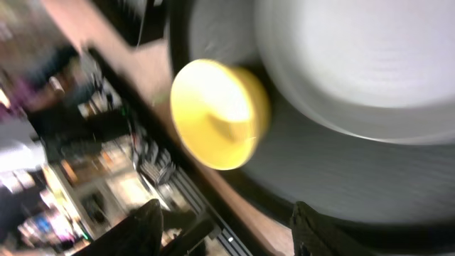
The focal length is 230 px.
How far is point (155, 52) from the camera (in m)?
0.361
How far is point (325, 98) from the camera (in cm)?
20.4
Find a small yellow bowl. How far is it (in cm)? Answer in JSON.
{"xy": [220, 106], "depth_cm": 29.9}
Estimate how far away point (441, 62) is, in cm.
14.9
